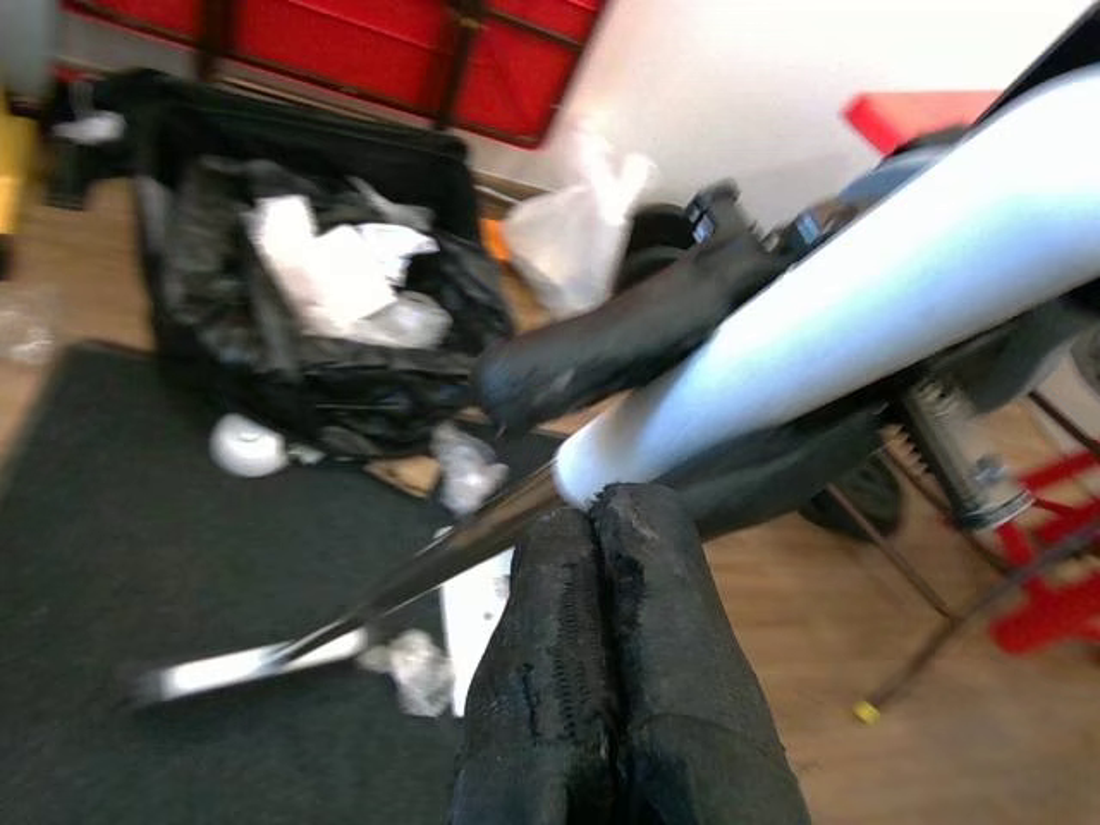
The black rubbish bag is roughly 45 centimetres across.
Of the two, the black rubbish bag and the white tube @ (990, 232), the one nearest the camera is the white tube.
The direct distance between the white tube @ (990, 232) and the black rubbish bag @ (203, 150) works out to 101 centimetres.
